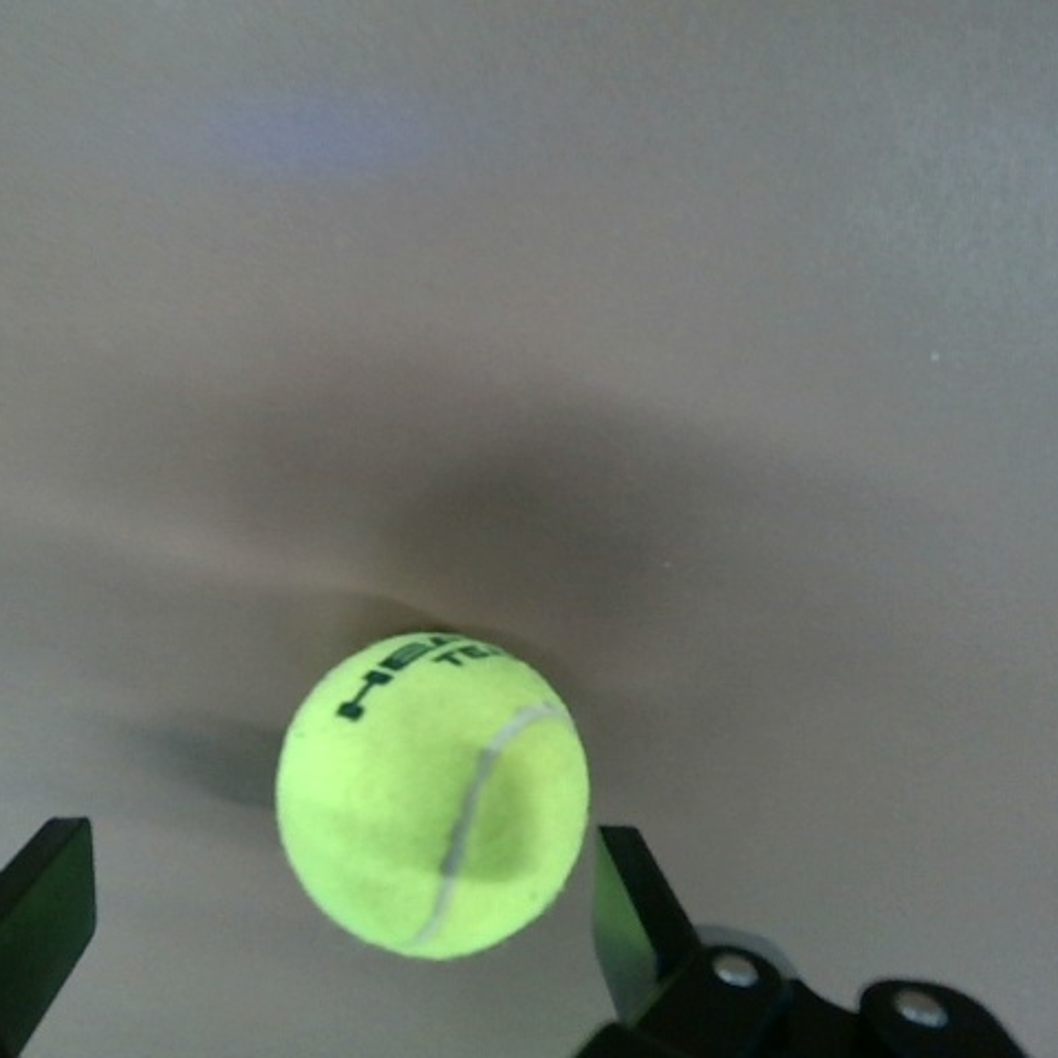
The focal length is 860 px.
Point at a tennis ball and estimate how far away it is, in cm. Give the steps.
Position in the image: (433, 765)
Edge pixels: (432, 633), (432, 957)
Size in the image = 957 - 633 = 324 px
True size ~ 6.2 cm
Depth = focal length * true size / size in the image = 860 * 6.2 / 324 = 16.5 cm
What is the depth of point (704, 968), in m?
0.105
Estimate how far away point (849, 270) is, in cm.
17.4
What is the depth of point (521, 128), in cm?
16.0
